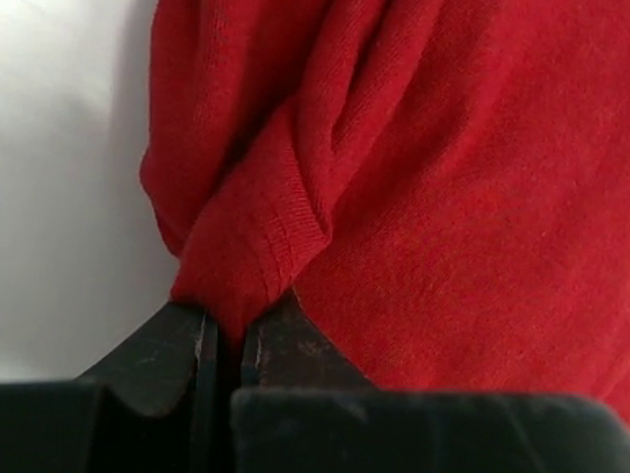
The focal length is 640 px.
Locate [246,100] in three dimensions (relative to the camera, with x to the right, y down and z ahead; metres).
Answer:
(-0.015, -0.029, 0.135)

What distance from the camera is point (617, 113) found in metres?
0.199

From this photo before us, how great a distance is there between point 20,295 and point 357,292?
81 mm

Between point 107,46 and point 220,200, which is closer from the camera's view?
point 220,200

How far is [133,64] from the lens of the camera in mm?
148

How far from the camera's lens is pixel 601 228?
0.202 metres

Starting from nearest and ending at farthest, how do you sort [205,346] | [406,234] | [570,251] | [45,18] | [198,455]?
[198,455] → [205,346] → [45,18] → [406,234] → [570,251]

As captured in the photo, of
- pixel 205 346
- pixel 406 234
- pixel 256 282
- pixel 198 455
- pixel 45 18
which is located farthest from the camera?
pixel 406 234

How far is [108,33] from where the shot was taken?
144 mm

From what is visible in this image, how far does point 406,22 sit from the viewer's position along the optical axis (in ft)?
0.474

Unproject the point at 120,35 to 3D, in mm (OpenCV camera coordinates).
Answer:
(-46, -47, 145)

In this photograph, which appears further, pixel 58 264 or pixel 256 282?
pixel 58 264

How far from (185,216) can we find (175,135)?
0.68 inches

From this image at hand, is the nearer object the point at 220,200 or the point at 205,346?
the point at 205,346

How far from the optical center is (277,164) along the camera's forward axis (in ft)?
0.414

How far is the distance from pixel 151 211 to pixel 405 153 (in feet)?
0.214

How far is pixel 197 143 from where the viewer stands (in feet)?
0.416

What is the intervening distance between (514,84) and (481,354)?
0.075 meters

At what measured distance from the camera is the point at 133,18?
146 millimetres

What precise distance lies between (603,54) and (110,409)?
191 millimetres

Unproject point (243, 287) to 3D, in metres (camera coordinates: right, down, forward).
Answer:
(-0.013, 0.009, 0.111)

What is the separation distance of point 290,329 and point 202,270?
0.025 meters

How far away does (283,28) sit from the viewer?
5.51 inches
